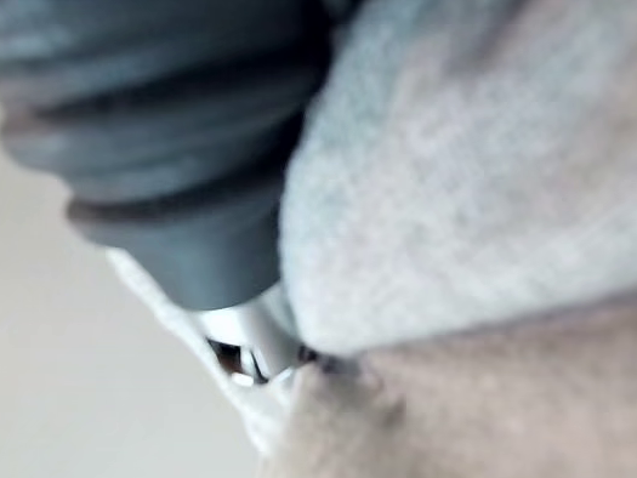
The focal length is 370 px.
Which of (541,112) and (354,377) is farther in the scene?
(354,377)

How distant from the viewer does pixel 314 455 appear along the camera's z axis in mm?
59

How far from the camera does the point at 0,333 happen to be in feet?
1.57

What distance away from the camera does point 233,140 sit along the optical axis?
54 millimetres

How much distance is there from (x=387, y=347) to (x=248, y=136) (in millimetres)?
41

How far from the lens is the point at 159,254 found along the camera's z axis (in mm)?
62

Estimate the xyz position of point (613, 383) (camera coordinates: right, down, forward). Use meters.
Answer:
(0.035, 0.017, 0.043)

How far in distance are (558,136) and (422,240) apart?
2.0 centimetres

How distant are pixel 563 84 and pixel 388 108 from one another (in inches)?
0.81

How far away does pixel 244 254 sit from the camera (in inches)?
2.53

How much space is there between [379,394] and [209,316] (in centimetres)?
3.7

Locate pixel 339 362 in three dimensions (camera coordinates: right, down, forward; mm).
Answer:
(4, 23, 68)

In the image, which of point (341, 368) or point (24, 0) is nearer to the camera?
point (24, 0)

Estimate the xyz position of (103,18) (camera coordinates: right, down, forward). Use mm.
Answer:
(-26, -27, 45)

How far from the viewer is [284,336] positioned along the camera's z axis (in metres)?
0.08

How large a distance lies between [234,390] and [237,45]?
0.07 metres

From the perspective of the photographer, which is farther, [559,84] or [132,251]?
[132,251]

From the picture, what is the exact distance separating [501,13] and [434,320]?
0.133 ft

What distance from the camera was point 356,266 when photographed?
0.186 feet

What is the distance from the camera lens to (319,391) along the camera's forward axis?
0.07 m

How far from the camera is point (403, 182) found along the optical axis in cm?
5.0
